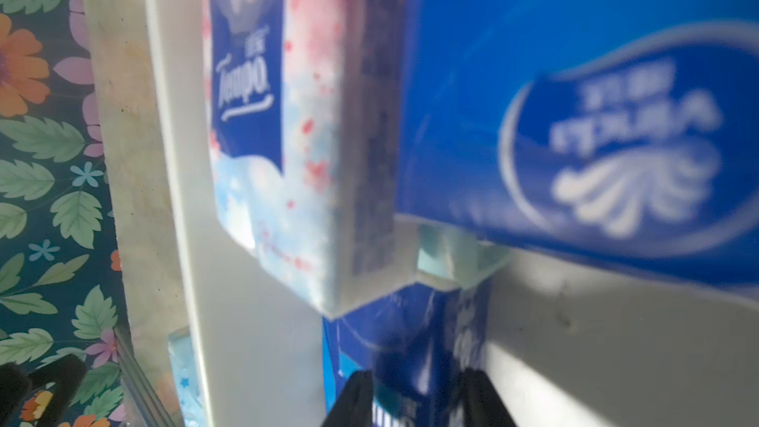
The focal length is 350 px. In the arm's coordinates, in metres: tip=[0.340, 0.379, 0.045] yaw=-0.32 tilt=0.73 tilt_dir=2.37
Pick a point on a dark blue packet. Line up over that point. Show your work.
Dark blue packet: at (399, 329)
Where the gripper would land: (403, 392)
Gap right in the image ≈ 0.003 m
Gap up in the image ≈ 0.020 m
Image right, in the arm's axes = (cos(yaw), sin(yaw)) = (cos(-0.32), sin(-0.32)) = (0.949, -0.315)
Image up, in the arm's axes = (-sin(yaw), cos(yaw)) = (0.315, 0.949)
Move = gap right × image right + gap up × image up = 0.003 × (0.949, -0.315) + 0.020 × (0.315, 0.949) = (0.009, 0.018) m
Target = tip + move = (0.340, 0.379) + (0.009, 0.018) = (0.349, 0.397) m
Length of the move = √(0.009² + 0.018²) = 0.02012 m
Lined up to begin with (within 0.02 m)? 0.02012 ≥ 0.02, so no
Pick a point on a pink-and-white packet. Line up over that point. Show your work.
Pink-and-white packet: at (270, 106)
Where the gripper would land: (403, 392)
Gap right in the image ≈ 0.000 m
Gap up in the image ≈ 0.069 m
Image right, in the arm's axes = (cos(yaw), sin(yaw)) = (cos(-0.32), sin(-0.32)) = (0.949, -0.315)
Image up, in the arm's axes = (-sin(yaw), cos(yaw)) = (0.315, 0.949)
Move = gap right × image right + gap up × image up = 0.000 × (0.949, -0.315) + 0.069 × (0.315, 0.949) = (0.022, 0.065) m
Target = tip + move = (0.340, 0.379) + (0.022, 0.065) = (0.362, 0.444) m
Length of the move = √(0.022² + 0.065²) = 0.069 m
Lined up to begin with (within 0.02 m)? 0.069 ≥ 0.02, so no
